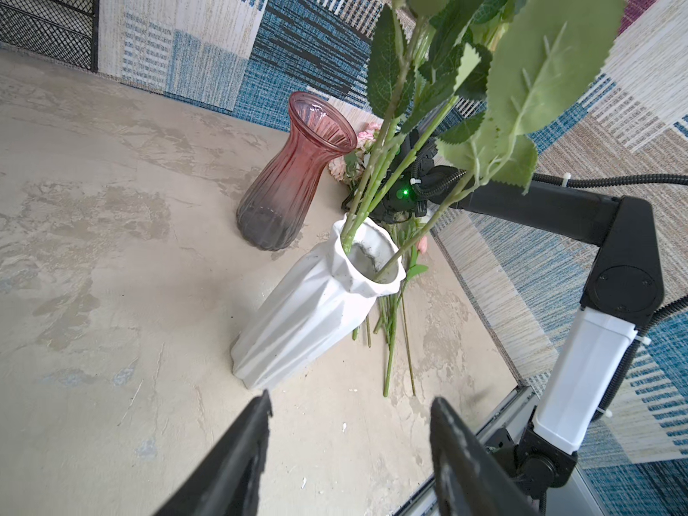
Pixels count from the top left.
**Question:** distance left right from fingers to the white faceted vase @ (x=311, y=308)? Measure in cm.
**Answer:** left by 3.0

**Question:** Compute the distance along the gripper's forward axis from the finger tips to the white faceted vase @ (x=311, y=308). Measure in cm. Digits only.
**Answer:** 13.0

